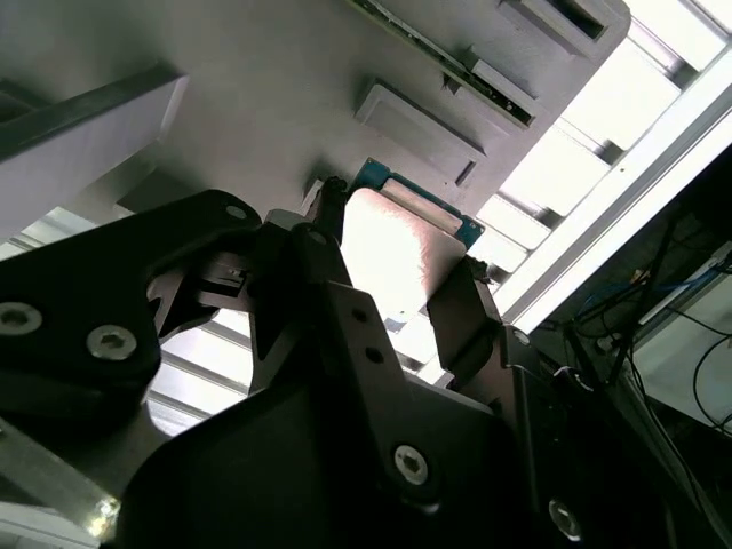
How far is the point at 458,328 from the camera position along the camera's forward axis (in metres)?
0.138

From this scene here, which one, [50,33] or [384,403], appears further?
[50,33]

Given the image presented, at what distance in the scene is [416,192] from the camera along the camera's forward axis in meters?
0.140

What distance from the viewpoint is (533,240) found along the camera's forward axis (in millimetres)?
234

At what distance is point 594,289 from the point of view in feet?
4.042

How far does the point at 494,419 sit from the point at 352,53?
0.152m

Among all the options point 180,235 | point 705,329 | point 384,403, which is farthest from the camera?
point 705,329

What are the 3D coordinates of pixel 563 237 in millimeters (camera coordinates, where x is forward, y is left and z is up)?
(232, -102, 18)

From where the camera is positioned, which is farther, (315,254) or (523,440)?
(315,254)

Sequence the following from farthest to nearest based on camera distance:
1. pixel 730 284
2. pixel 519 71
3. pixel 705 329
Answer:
pixel 705 329 → pixel 730 284 → pixel 519 71

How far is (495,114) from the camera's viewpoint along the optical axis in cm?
18.7

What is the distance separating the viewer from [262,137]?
20.2 centimetres

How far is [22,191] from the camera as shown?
0.114 m

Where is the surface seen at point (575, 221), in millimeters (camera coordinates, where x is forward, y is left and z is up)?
(227, -106, 26)

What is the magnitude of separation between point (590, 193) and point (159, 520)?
0.737ft

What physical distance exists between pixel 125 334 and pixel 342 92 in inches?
6.02

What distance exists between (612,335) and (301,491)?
1348mm

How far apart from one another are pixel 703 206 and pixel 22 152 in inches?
48.55

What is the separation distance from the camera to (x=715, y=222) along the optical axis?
0.960m

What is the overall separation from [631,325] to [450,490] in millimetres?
1145

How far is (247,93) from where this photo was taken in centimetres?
19.2

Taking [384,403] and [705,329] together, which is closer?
[384,403]

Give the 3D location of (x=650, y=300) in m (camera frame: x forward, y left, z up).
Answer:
(1.034, -0.658, -0.064)
